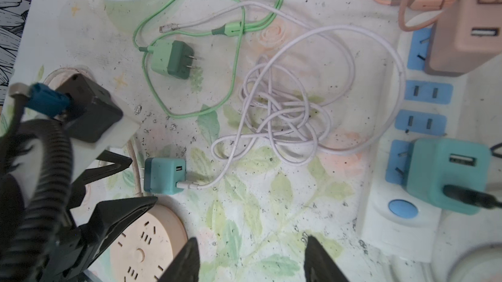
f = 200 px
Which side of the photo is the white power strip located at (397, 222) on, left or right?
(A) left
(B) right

B

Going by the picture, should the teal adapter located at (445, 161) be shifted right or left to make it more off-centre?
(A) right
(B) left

A

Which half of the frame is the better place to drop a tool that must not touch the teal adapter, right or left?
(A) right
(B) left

B

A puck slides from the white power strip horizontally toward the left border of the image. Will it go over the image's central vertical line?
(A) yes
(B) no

A

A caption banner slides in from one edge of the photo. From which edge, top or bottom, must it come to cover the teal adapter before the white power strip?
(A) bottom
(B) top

B

